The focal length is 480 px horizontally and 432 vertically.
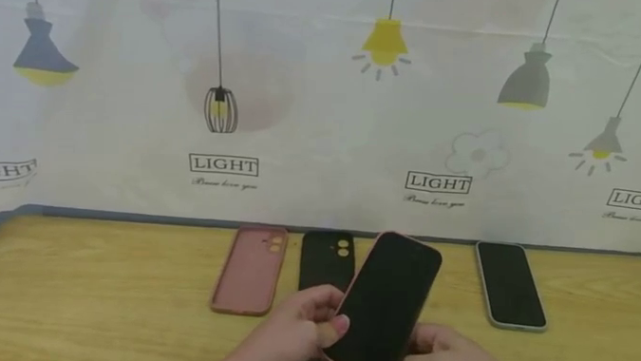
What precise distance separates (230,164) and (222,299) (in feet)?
0.621

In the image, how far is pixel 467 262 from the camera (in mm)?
685

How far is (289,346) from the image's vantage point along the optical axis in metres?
0.429

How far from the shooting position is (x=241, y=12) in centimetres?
52.3

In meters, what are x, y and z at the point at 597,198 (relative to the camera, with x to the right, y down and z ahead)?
(0.396, 0.029, 0.657)

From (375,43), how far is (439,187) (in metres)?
0.244

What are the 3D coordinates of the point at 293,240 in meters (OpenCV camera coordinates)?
(-0.038, 0.094, 0.701)

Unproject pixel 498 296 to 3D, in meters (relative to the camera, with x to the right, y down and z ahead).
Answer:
(0.267, 0.193, 0.720)

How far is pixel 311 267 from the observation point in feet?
2.197

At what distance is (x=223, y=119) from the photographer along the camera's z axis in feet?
2.005

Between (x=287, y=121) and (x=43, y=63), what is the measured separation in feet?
0.923

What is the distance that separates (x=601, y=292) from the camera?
2.135 ft

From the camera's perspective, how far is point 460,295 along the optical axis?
2.110 ft

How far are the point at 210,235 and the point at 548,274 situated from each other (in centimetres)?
48.2

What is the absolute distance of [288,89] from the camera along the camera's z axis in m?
0.581

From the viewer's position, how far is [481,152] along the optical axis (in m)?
0.624

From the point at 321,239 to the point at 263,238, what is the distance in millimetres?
82

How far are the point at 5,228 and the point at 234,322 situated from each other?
367mm
